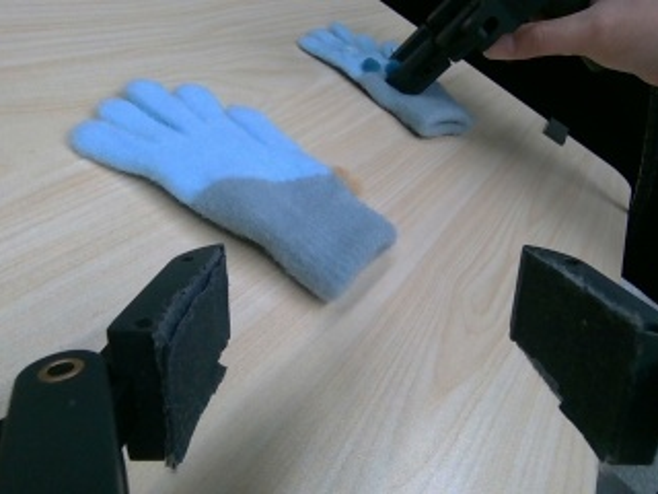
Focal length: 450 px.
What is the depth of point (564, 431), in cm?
17.9
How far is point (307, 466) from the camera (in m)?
0.13
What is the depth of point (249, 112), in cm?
22.4
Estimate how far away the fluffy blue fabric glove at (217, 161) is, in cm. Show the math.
Actual span ≈ 13.1 cm
Edges: (112, 99), (375, 256)
Span in pixels = √((375 − 112)² + (256 − 99)²) = 306 px
Depth = focal length × actual span ÷ span in pixels = 450 × 13.1 ÷ 306 = 19.3 cm
